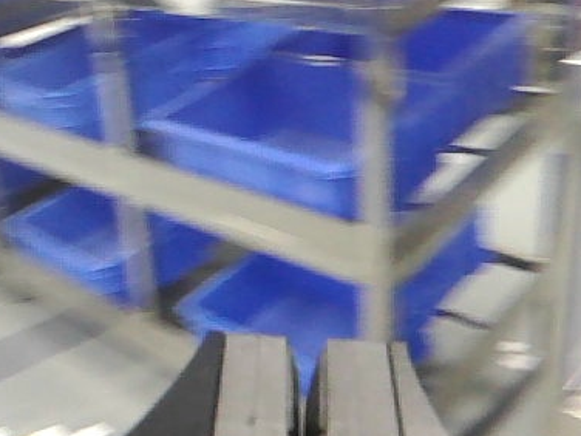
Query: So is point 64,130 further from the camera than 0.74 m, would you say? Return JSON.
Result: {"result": true}
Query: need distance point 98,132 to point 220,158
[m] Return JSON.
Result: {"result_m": 0.461}
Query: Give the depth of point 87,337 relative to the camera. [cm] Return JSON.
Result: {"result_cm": 199.0}
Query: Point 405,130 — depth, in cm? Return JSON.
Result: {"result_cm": 120.2}
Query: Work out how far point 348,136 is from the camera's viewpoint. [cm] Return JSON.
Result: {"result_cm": 156.5}
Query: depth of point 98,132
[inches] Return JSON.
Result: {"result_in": 68.2}
